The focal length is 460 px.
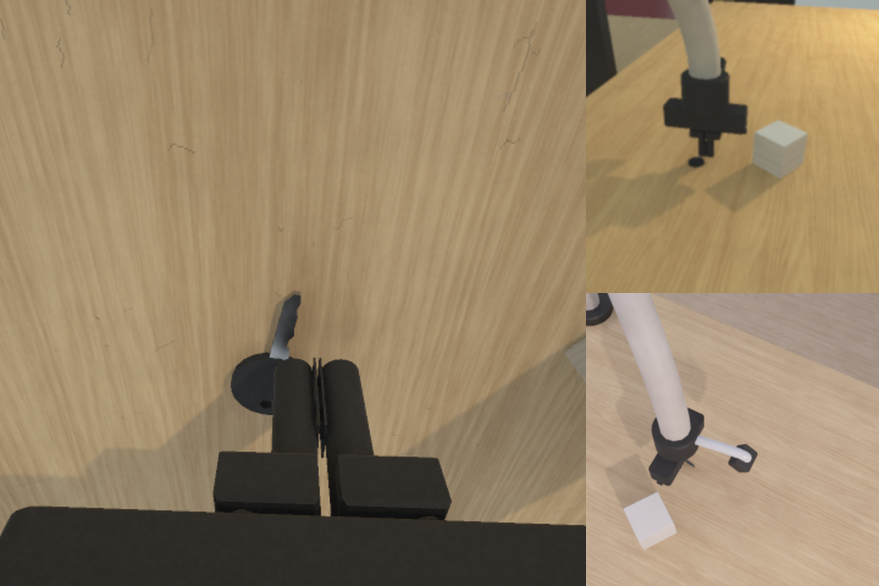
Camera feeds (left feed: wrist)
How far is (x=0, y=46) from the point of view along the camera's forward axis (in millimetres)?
93

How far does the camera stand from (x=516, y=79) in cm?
9.9

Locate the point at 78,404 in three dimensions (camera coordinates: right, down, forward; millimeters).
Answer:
(-75, 39, 157)

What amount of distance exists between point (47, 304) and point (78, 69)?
6.8 cm

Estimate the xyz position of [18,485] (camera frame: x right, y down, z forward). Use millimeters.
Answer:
(-114, 80, 185)

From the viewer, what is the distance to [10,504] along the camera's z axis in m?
0.194

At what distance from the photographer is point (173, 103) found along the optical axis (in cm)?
10.0

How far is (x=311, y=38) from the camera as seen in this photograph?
0.094m

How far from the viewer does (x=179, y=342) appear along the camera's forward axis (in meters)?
0.140

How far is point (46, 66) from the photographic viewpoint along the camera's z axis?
0.096 m

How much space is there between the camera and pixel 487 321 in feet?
0.444

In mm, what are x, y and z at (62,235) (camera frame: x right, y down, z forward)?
(-62, -15, 119)

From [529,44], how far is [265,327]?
9.2 centimetres

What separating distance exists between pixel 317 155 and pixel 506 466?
0.138 metres

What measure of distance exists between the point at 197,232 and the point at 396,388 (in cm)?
8.2

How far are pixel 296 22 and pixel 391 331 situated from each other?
0.277ft

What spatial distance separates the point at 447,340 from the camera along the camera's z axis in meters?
0.140
